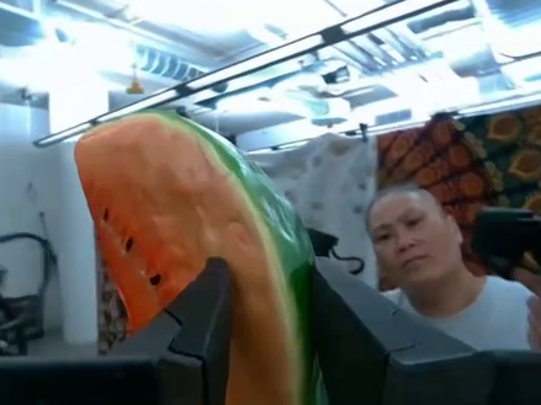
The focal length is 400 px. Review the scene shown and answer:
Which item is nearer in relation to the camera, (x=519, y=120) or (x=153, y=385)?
(x=153, y=385)

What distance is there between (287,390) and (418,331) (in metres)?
0.039

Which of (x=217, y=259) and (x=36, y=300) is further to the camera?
(x=36, y=300)

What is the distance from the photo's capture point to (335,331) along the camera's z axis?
80 millimetres

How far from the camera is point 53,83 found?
4803 mm

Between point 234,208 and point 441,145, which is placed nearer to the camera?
point 234,208

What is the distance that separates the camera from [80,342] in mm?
4534

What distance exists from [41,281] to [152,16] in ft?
11.941

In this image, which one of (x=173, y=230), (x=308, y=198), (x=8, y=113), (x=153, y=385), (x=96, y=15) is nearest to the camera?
(x=153, y=385)

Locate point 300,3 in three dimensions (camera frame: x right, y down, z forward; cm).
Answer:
(20.8, -146.0, 297.2)

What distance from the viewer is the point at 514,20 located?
9.885ft

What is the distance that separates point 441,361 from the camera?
2.04 inches

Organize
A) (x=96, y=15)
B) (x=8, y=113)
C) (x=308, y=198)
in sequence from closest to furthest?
(x=308, y=198)
(x=96, y=15)
(x=8, y=113)

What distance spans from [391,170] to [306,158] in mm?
490

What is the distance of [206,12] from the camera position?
3.251 metres

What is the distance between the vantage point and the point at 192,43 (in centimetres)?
376.5

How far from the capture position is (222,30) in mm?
3541

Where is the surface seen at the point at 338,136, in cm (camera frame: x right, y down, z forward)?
(37.0, -37.1, 228.7)

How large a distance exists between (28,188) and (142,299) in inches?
218.50

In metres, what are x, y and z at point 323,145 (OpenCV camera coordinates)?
(0.293, -0.321, 2.320)

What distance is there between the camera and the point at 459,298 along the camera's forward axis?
747 mm

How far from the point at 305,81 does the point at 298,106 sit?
545mm

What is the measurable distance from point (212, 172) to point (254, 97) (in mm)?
4523
